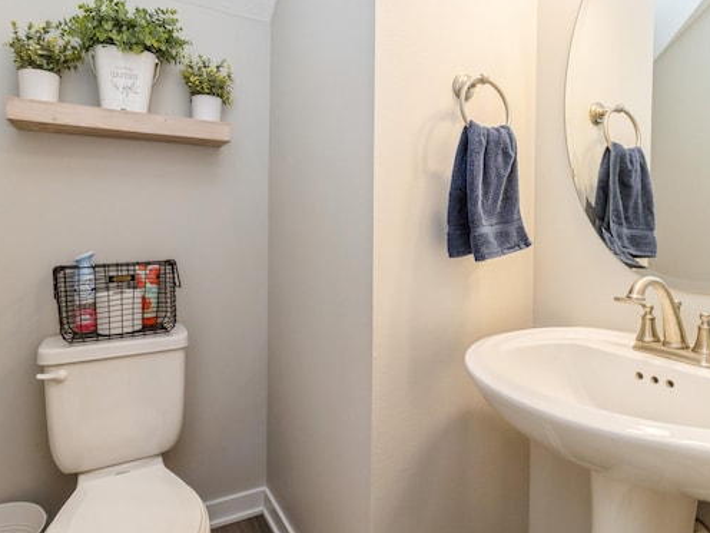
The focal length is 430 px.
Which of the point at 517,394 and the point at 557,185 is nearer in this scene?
the point at 517,394

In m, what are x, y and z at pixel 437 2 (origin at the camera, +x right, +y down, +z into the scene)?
(0.20, -0.64, 1.07)

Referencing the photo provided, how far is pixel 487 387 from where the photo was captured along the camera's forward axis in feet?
2.47

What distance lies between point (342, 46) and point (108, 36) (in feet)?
2.35

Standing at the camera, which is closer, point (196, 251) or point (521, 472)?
point (521, 472)

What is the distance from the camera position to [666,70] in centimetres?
97

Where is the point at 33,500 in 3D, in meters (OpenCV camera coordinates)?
(-1.06, 0.77, 1.35)

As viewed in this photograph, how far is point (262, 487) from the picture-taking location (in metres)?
1.72

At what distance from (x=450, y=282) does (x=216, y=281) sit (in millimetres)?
918

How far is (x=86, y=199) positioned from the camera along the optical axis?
4.58 ft

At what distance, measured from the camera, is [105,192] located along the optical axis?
142 cm

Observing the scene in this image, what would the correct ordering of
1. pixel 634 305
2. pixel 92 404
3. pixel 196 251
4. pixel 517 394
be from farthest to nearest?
pixel 196 251 > pixel 92 404 > pixel 634 305 > pixel 517 394

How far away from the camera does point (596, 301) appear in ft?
3.60

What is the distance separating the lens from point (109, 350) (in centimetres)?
124

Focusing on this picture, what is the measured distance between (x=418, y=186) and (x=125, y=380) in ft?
3.41

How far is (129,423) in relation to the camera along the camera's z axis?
1.28 meters

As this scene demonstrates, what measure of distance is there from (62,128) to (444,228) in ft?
3.84

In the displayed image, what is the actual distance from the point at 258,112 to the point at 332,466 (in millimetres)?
1287

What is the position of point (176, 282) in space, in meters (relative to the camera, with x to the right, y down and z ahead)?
(-0.63, 0.06, 1.48)

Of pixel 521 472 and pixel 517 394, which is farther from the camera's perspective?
pixel 521 472

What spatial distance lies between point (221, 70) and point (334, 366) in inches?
45.6

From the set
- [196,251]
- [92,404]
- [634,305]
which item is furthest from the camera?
[196,251]

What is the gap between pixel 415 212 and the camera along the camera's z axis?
1.05 metres
